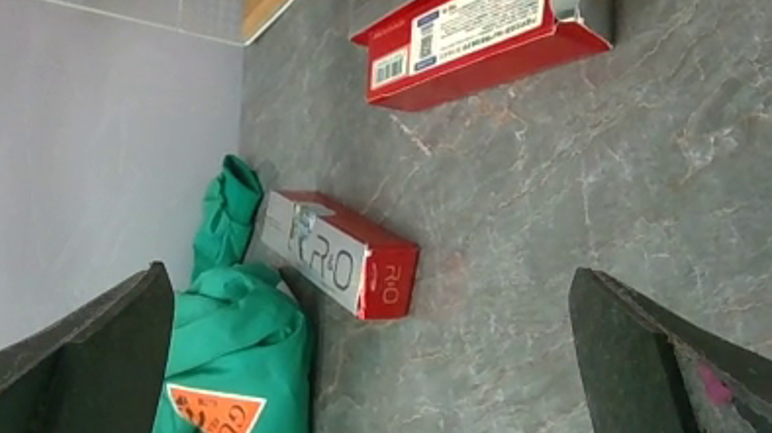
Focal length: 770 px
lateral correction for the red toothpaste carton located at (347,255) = left
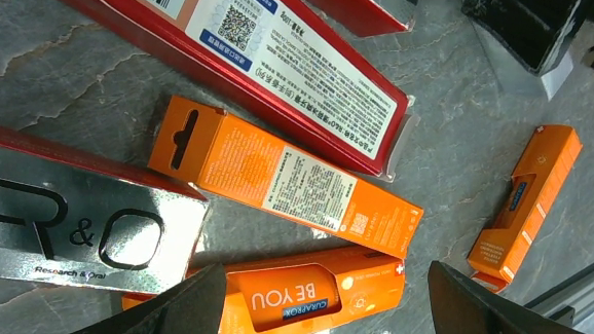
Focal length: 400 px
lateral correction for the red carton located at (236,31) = left
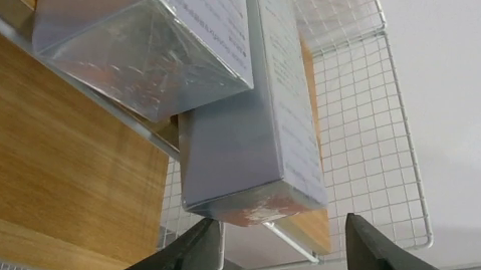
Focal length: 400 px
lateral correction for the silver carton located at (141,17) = left
